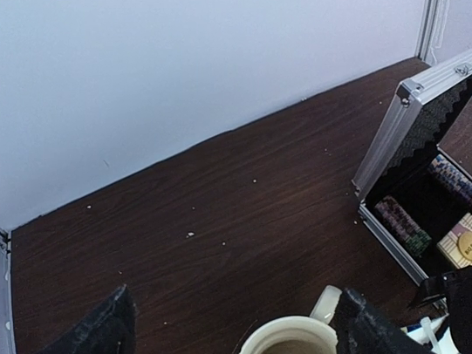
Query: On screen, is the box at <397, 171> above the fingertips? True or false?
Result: True.
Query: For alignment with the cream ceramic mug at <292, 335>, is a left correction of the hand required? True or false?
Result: False
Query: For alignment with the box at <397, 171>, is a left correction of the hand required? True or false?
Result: False
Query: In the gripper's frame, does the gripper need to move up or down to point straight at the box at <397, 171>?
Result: Move down.
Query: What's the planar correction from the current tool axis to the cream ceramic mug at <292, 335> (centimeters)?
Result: Shift 5.9cm right and 18.0cm down.
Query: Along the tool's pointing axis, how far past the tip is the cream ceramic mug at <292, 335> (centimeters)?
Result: It's 9.4cm.
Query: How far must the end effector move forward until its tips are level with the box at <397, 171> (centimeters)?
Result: 30.1cm.
